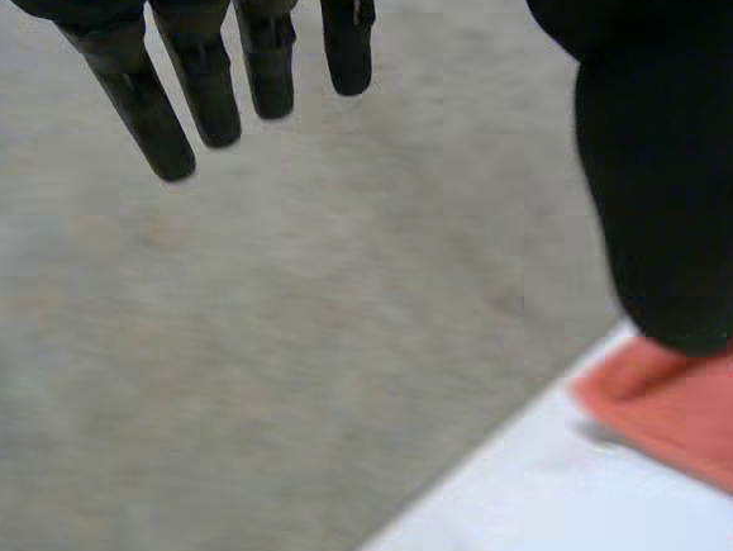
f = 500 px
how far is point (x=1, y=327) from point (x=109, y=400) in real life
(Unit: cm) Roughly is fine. approx. 13 centimetres
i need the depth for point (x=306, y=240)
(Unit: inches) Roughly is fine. approx. 22 inches
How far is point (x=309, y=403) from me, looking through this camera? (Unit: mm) approx. 526 millimetres
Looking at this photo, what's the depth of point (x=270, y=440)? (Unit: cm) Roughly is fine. approx. 52 centimetres
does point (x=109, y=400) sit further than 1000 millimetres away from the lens no
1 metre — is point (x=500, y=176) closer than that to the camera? yes
